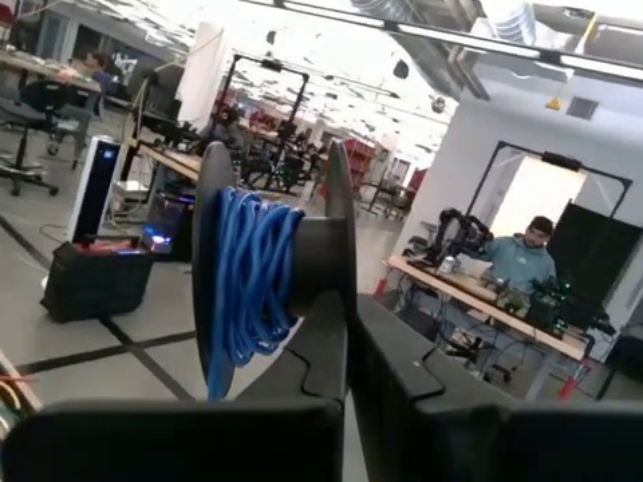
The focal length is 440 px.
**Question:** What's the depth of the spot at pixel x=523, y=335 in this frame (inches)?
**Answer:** 101.6

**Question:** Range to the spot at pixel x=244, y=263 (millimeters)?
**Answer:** 115

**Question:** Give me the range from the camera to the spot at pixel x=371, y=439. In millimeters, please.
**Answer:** 78

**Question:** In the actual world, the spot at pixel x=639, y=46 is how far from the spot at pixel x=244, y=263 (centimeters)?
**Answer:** 411.4

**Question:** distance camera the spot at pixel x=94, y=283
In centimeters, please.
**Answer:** 212.4

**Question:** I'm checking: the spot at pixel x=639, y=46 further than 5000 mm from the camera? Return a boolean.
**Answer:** False

